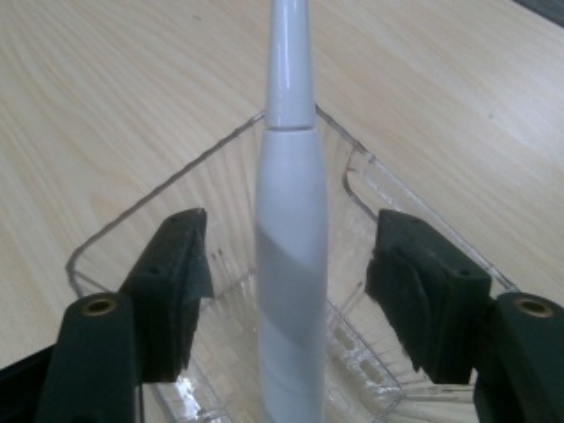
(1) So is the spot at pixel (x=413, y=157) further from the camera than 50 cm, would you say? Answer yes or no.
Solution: no
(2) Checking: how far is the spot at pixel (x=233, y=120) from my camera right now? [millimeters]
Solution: 264 mm
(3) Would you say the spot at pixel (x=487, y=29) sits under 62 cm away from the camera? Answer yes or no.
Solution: yes
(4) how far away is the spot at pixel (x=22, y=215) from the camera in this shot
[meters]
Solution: 0.228 m
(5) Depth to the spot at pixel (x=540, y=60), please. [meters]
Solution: 0.292 m
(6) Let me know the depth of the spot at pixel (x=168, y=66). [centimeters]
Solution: 28.6 cm
